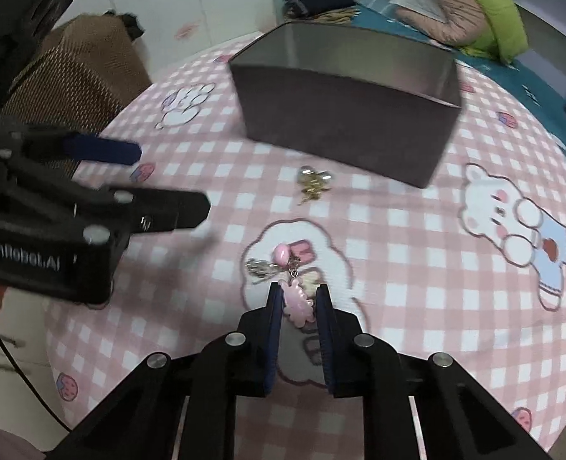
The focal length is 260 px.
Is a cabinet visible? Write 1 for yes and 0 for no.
0
what depth is the pink charm keychain at
If it isn't there, say 'absent'.
13 centimetres
Which object, the spot at (x=331, y=140) or the spot at (x=388, y=99), has more distance to the camera?
the spot at (x=331, y=140)
